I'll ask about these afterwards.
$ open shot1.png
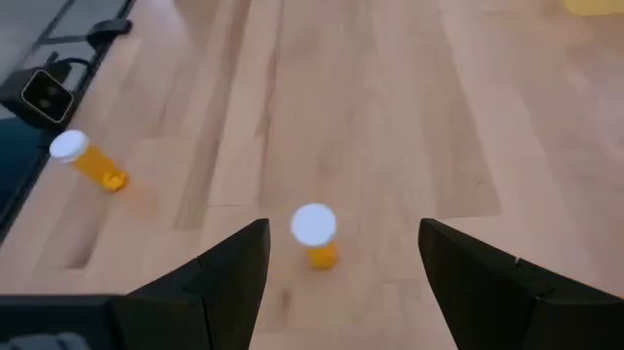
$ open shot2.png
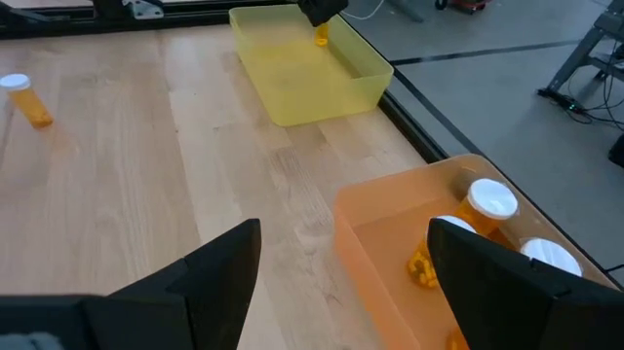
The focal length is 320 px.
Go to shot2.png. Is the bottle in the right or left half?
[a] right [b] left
b
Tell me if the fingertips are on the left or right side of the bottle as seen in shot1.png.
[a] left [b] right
b
